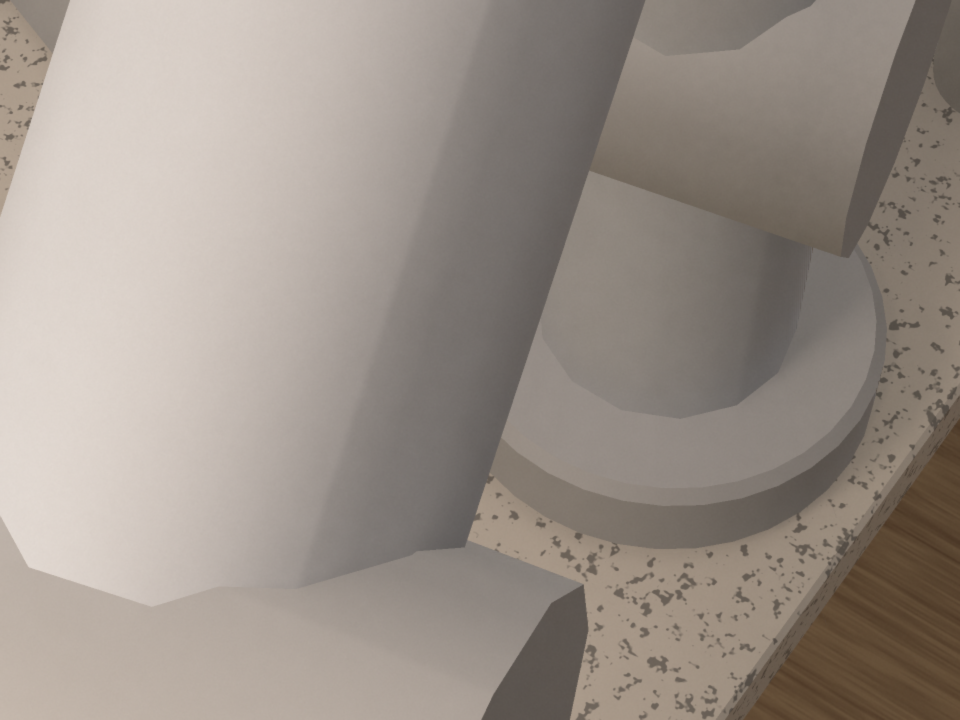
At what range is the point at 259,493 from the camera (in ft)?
1.175

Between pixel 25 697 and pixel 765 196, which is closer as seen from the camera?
pixel 25 697

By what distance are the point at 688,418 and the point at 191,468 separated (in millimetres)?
462

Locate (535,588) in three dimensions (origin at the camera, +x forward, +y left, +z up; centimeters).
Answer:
(37.7, -0.8, -3.4)

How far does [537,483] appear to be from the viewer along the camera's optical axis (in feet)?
2.650

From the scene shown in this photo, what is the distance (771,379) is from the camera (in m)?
0.814

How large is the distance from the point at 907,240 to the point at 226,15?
0.565 meters

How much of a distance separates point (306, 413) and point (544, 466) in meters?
0.443

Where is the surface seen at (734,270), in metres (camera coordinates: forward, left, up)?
(0.744, -0.074, 0.026)

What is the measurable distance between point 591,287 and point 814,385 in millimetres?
92

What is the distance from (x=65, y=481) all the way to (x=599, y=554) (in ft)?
1.545

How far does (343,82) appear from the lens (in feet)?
1.163

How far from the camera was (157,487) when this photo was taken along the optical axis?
35.6 centimetres

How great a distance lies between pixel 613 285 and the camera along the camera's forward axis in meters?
0.758

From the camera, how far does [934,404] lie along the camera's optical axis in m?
0.851

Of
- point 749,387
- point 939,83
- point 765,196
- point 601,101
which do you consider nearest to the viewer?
point 601,101

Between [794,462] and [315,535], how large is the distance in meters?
0.454

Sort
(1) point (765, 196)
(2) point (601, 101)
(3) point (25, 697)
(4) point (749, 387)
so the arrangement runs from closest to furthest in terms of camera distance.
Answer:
(3) point (25, 697), (2) point (601, 101), (1) point (765, 196), (4) point (749, 387)

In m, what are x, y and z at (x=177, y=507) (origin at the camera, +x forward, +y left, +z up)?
(0.356, 0.042, -0.021)

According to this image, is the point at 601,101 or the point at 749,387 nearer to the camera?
the point at 601,101

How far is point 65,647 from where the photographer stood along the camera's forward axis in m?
0.352

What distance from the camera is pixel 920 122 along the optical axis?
0.920 meters

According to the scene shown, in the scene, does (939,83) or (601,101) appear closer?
(601,101)
